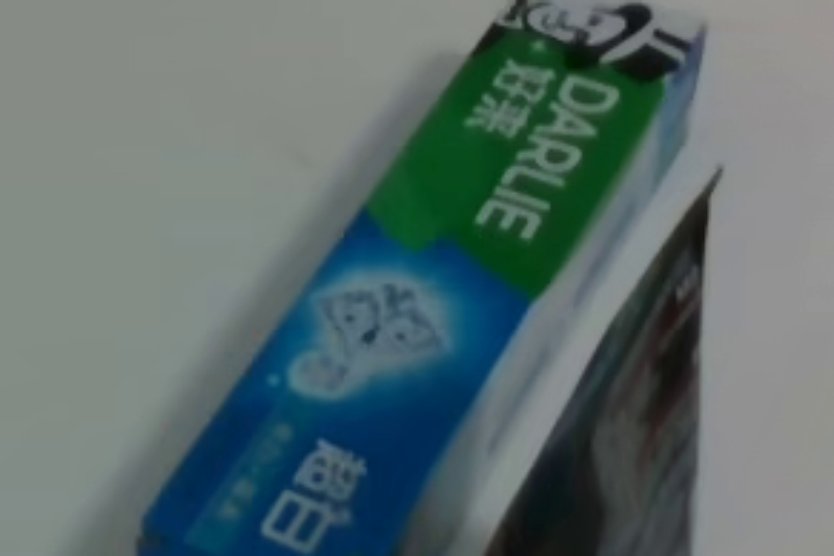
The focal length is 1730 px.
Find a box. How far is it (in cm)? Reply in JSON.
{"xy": [305, 523], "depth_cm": 40.5}
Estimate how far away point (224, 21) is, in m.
0.601
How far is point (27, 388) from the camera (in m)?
0.494
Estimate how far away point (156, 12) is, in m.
0.605
